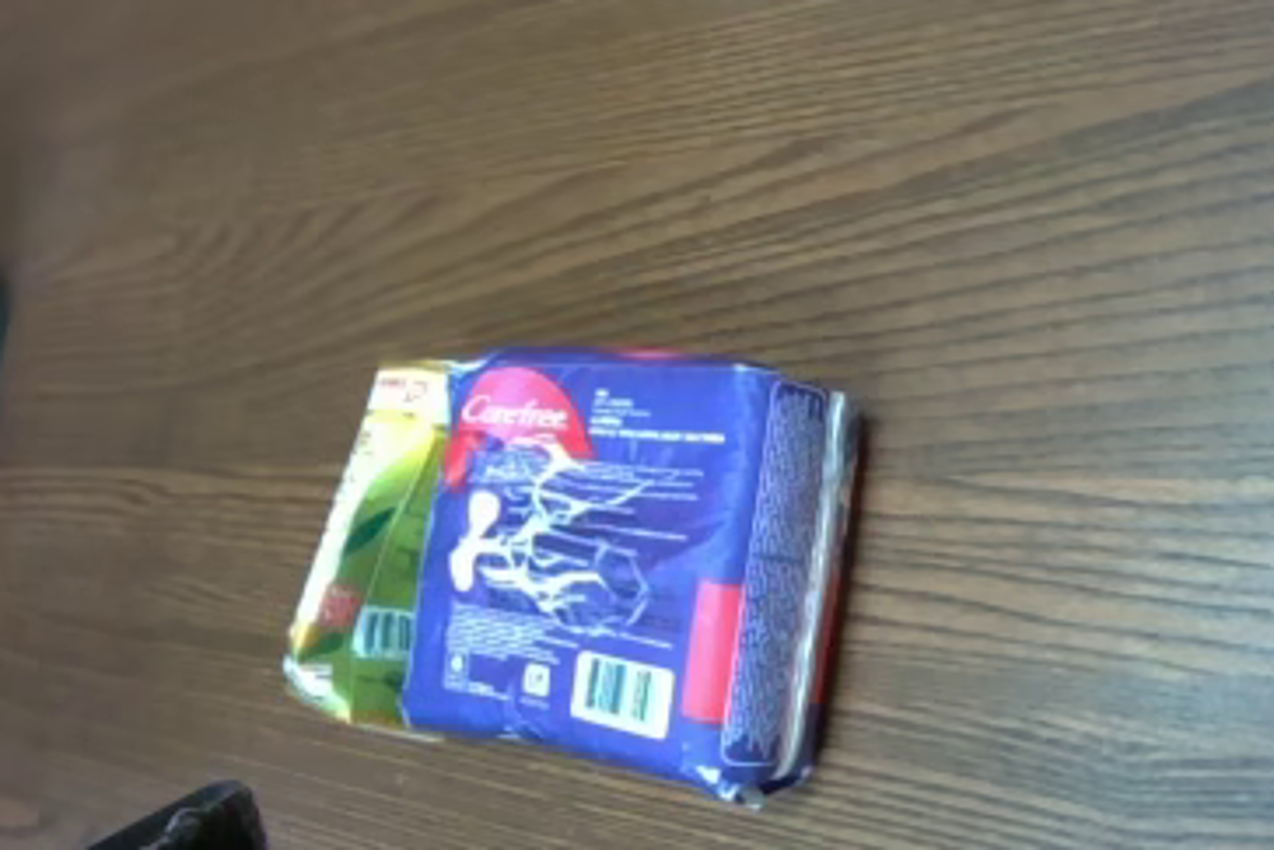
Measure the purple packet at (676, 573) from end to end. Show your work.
Real span ≈ 13.2 cm
Edge pixels: (427, 535), (832, 597)
Apparent span = √((832 - 427)² + (597 - 535)²) = 410 px
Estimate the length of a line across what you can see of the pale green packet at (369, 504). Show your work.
Real span ≈ 12.8 cm
Edge pixels: (355, 721), (378, 372)
Apparent span = √((378 - 355)² + (721 - 372)²) = 350 px
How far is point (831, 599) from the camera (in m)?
0.345
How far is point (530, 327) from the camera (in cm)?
44.5
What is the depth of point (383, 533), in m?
0.387
